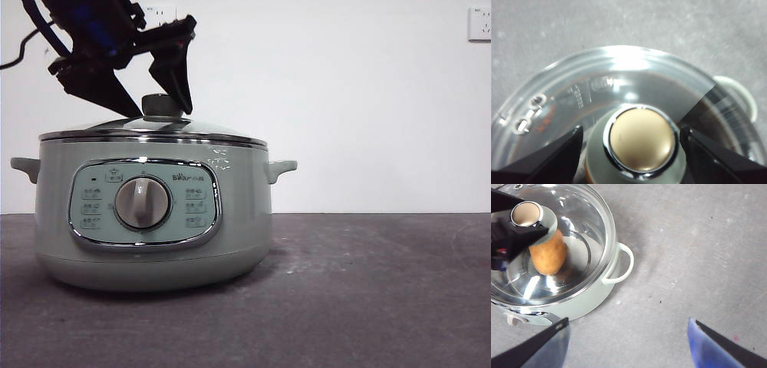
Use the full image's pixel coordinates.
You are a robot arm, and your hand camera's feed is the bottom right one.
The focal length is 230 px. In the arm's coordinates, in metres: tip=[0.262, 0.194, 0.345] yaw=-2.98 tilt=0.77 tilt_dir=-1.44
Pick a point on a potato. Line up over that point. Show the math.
Potato: pixel (548, 253)
Going straight down, the gripper lands at: (621, 360)
Error right in the picture ≈ -0.128 m
Error up in the picture ≈ 0.162 m
Picture right, in the arm's axes = (cos(yaw), sin(yaw)) = (cos(-2.98), sin(-2.98)) = (-0.987, -0.161)
Picture up, in the arm's axes = (-sin(yaw), cos(yaw)) = (0.161, -0.987)
Move = error right × picture right + error up × picture up = -0.128 × (-0.987, -0.161) + 0.162 × (0.161, -0.987) = (0.152, -0.139) m
Goal = tip + move = (0.262, 0.194) + (0.152, -0.139) = (0.414, 0.055) m
Distance to move = √(0.152² + (-0.139)²) = 0.206 m
Already lined up (within 0.02 m)? 0.206 ≥ 0.02, so no
